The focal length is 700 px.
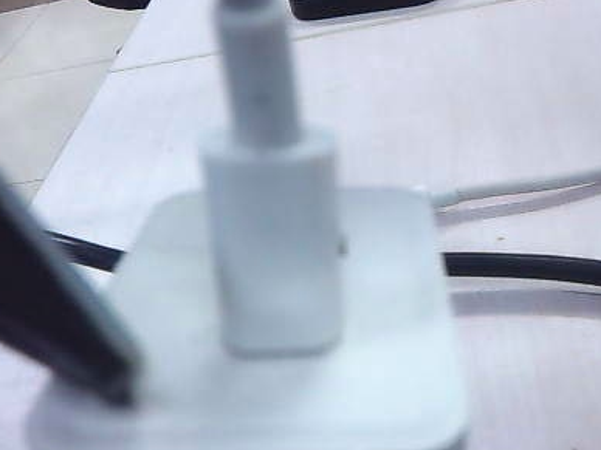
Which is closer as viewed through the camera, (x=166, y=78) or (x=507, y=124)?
(x=507, y=124)

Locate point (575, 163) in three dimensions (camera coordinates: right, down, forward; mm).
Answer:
(95, -22, 236)

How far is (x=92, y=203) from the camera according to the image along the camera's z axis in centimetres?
29.9

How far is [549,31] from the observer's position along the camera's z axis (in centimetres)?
30.2

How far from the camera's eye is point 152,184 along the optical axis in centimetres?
29.8

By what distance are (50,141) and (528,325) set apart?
1.943 metres

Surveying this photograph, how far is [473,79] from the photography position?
29.1 centimetres

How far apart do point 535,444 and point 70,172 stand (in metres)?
0.233

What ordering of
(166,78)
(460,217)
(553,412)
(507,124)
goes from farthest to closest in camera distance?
(166,78) > (507,124) > (460,217) > (553,412)

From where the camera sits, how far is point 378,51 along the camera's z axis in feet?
1.082

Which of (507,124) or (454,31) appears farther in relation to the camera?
(454,31)

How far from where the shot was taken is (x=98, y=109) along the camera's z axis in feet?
1.184

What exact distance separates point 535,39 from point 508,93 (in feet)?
0.140

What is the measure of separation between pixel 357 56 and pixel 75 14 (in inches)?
99.65

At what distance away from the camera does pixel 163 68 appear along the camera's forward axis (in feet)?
1.230

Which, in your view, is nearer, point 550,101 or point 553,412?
point 553,412

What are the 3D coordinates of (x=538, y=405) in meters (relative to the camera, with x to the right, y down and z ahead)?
(0.060, 0.046, 0.174)

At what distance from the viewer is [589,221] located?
21.4 centimetres

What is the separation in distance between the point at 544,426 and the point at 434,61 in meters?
0.187

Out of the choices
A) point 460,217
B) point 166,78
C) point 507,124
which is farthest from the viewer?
point 166,78

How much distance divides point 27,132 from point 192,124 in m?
1.875

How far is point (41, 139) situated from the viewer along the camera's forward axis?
1.997 metres

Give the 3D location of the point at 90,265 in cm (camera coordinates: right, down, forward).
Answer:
(-6.9, 1.3, 24.5)
